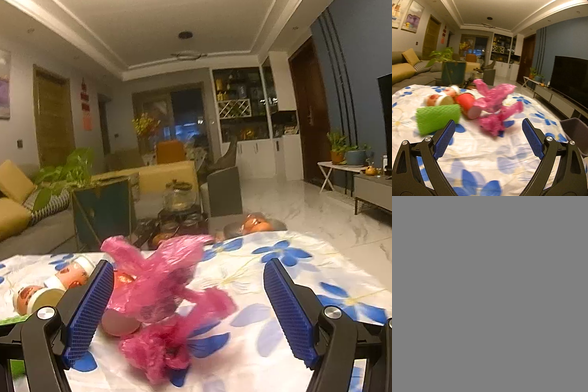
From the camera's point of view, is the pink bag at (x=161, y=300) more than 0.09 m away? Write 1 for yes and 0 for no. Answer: 1
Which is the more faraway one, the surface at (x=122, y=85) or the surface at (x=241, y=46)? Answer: the surface at (x=122, y=85)
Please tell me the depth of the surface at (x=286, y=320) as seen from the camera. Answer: 0.08 m
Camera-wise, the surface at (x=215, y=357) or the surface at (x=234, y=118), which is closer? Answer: the surface at (x=215, y=357)
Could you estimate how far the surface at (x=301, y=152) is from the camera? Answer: 4.03 m
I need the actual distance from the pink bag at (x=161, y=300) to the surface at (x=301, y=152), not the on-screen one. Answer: 4.37 m
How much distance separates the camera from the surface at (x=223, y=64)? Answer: 4.39 m
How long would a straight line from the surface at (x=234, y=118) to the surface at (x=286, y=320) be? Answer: 4.90 m
